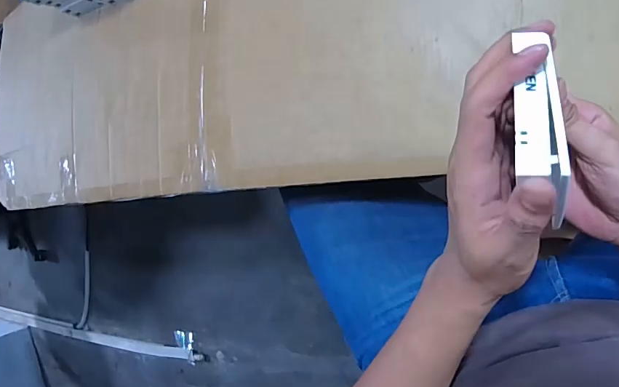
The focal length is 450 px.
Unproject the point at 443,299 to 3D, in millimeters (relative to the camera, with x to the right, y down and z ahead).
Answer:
(88, 72, 285)

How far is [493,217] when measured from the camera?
0.752 ft

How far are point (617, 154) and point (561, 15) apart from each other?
191 mm

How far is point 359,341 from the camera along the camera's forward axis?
1.591ft

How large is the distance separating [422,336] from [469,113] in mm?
172

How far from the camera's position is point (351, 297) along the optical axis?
49.2 centimetres

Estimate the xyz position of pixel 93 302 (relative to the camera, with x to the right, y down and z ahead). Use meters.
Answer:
(-0.980, 0.453, 1.776)

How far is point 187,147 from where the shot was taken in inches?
21.11

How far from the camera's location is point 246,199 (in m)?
1.411

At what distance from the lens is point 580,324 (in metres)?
0.324

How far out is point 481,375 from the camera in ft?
1.096

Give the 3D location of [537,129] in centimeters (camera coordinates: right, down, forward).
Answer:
(10.5, -3.1, 18.8)

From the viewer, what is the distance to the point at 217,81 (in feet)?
1.691

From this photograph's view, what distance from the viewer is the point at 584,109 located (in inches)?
10.64
